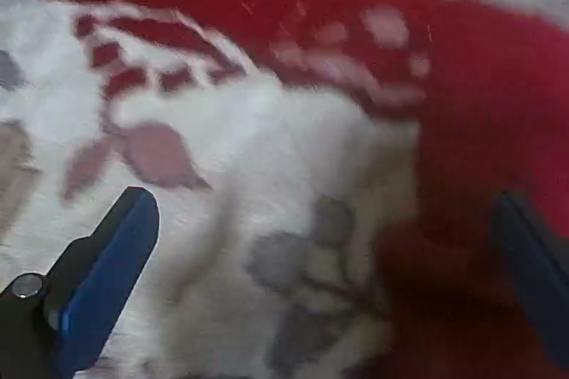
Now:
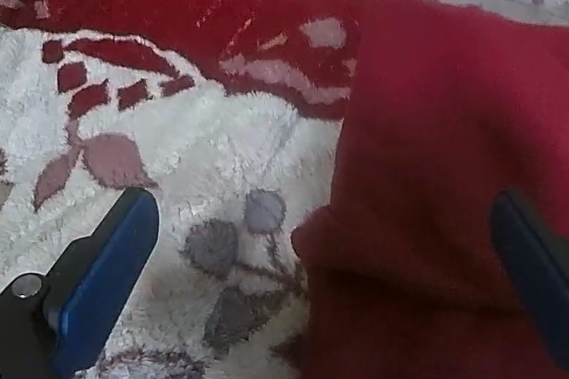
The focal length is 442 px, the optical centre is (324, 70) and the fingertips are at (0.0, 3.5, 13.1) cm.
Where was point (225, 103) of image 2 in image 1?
[282, 98]
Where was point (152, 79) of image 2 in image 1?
[197, 65]
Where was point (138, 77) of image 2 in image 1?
[182, 62]
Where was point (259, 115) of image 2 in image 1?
[321, 114]
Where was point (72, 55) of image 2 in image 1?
[108, 32]
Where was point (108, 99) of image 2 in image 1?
[149, 84]
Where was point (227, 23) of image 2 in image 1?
[279, 9]
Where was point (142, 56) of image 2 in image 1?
[186, 39]
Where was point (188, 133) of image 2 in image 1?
[242, 129]
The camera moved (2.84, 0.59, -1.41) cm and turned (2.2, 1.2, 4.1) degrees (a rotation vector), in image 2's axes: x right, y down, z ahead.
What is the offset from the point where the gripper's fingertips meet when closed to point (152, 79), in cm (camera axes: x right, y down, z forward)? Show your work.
In image 1: (197, 65)
Lens distortion: too large to triangulate
Estimated depth ~ 25.1 cm
Right of the camera ~ -10.3 cm
Down from the camera ~ 0.6 cm
From the fingertips = (right, down, depth) - fingertips = (-10.3, 0.6, 25.1) - (0.0, 3.5, 13.1) = (-10.3, -2.9, 12.0) cm
Is that point where the fingertips would close? no
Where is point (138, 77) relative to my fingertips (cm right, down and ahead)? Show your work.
In image 1: (182, 62)
Lens distortion: too large to triangulate
Estimated depth ~ 25.3 cm
Right of the camera ~ -11.3 cm
Down from the camera ~ 0.5 cm
From the fingertips = (right, down, depth) - fingertips = (-11.3, 0.5, 25.3) - (0.0, 3.5, 13.1) = (-11.3, -3.0, 12.2) cm
Is that point where the fingertips would close? no
